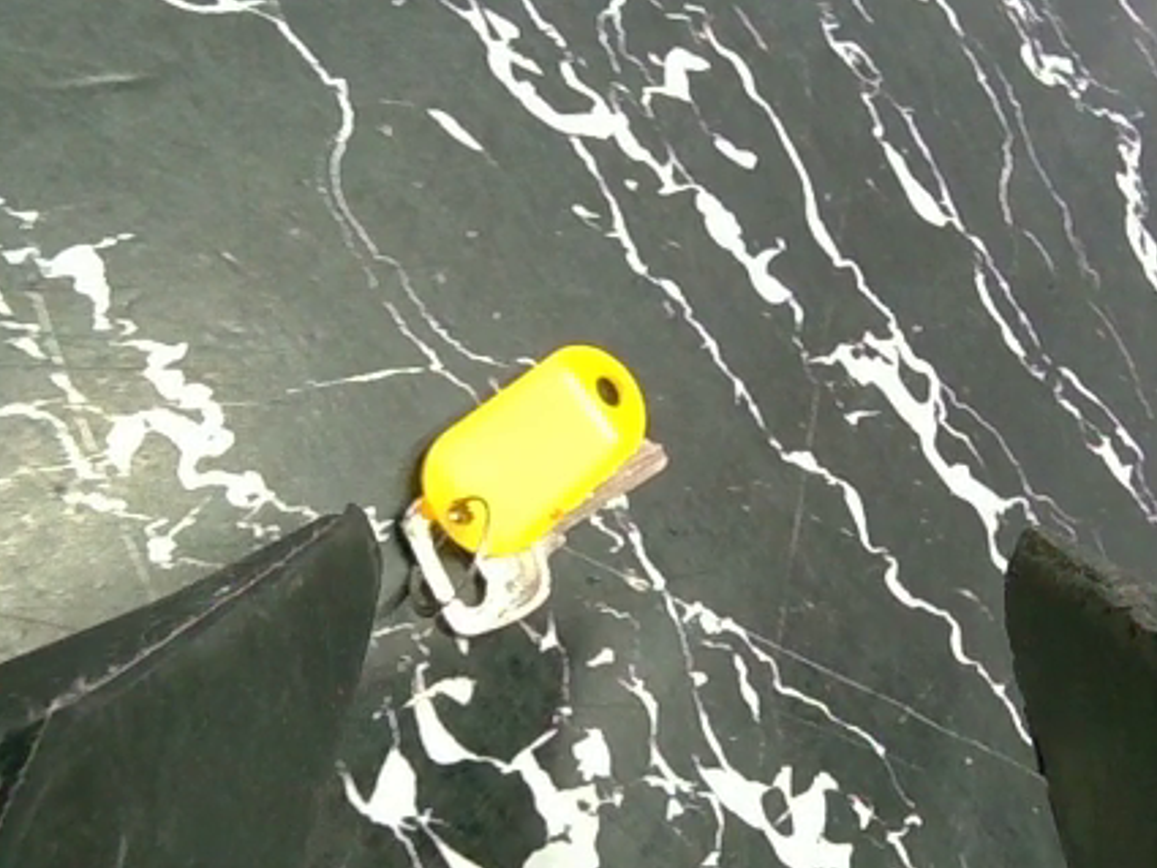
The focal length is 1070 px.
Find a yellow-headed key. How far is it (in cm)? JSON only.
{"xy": [526, 458], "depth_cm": 16.7}
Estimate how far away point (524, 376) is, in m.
0.174
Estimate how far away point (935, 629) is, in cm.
23.4
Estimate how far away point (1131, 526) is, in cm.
30.2
